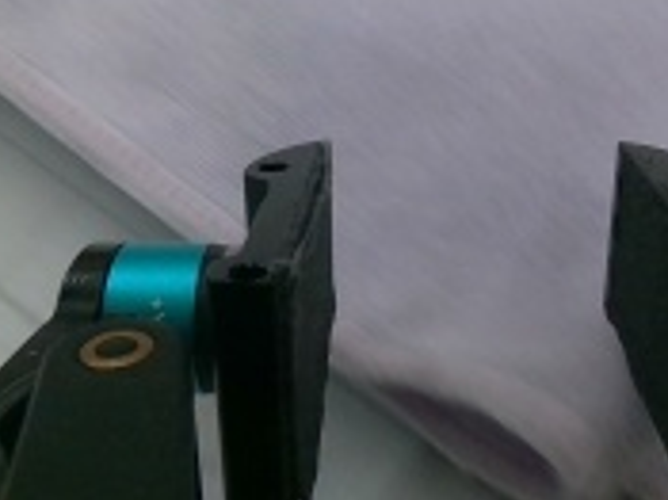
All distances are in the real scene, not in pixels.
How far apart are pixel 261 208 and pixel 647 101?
71mm

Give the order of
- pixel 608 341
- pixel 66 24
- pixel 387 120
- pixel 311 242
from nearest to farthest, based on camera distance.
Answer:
1. pixel 311 242
2. pixel 608 341
3. pixel 387 120
4. pixel 66 24

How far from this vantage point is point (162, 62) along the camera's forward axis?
0.499 feet

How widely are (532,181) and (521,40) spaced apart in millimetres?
30

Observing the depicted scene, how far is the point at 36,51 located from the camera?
0.156 m

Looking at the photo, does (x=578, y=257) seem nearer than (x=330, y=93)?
Yes

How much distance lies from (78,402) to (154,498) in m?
0.013

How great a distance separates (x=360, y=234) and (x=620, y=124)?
4.4 centimetres

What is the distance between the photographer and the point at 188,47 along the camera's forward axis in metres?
0.153

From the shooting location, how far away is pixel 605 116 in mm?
125

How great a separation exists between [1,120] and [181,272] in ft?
0.275

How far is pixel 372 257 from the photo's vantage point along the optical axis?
0.115 metres

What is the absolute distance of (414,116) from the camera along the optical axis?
12.8 cm

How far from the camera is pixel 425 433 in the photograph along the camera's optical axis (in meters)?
0.112

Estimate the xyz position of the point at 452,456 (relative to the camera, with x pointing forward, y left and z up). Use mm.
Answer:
(114, -16, -28)

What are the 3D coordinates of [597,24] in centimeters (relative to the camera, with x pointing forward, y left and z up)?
(13.5, -4.5, 3.8)

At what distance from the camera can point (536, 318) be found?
106 mm

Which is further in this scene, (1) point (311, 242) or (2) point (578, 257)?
(2) point (578, 257)

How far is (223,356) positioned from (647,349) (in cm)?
4.6

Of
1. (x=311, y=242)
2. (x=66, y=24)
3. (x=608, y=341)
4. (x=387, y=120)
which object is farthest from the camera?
(x=66, y=24)

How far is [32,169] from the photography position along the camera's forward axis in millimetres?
146

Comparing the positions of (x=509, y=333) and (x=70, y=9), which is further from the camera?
(x=70, y=9)

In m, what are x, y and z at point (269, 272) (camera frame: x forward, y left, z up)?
(0.074, 0.006, -0.002)
